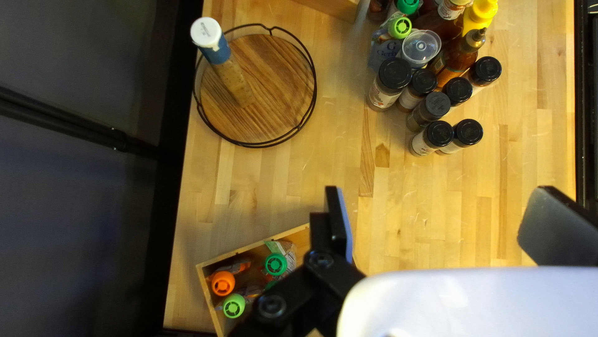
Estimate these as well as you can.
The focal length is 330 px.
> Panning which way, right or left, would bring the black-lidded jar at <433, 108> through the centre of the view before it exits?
right
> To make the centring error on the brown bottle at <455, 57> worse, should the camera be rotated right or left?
left
